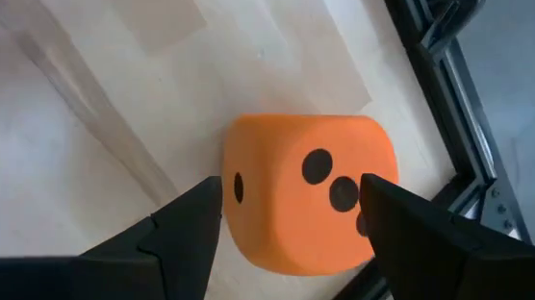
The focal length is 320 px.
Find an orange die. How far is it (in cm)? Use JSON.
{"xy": [299, 159], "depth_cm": 14.5}
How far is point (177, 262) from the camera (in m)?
0.067
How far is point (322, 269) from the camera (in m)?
0.153
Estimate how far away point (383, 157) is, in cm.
16.3
